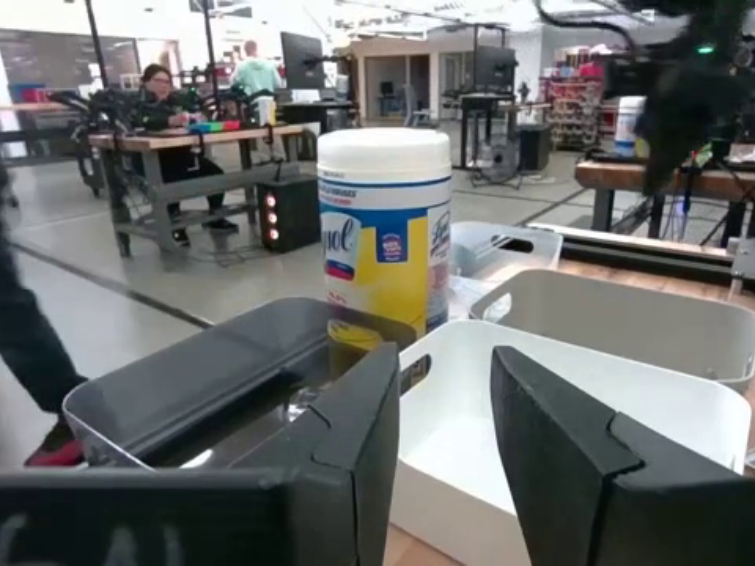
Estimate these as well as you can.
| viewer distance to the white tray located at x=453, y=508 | 263 millimetres |
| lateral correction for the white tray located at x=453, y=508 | Right |
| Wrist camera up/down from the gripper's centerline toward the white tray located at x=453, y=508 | Down |
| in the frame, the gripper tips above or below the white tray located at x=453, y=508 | Above |
